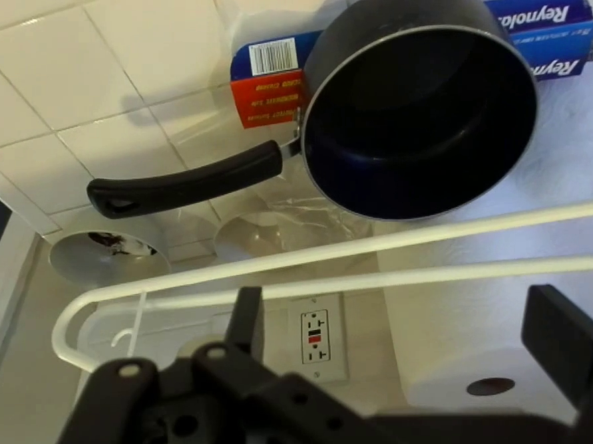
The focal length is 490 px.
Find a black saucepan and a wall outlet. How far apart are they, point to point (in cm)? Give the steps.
Black saucepan: at (418, 115), depth ≈ 51.4 cm
Wall outlet: at (315, 314), depth ≈ 61.1 cm
Gap across the image ≈ 24.9 cm
Depth gap = 61.1 − 51.4 = 9.7 cm
Total distance = √(gap across the image² + depth gap²) = √(24.9² + 9.7²) = 26.7 cm
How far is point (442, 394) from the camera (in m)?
0.439
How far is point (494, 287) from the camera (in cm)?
40.9
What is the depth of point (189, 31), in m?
0.451
